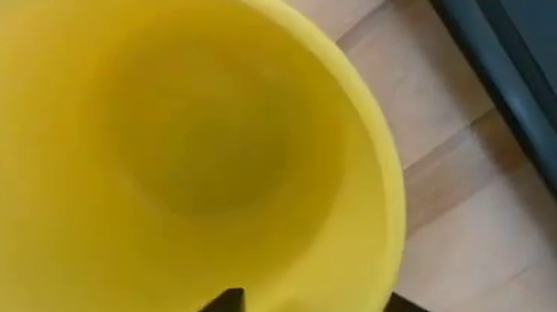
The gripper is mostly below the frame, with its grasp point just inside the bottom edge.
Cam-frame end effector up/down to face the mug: up
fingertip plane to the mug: 2.3 inches
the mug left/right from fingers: left: 2.2 inches
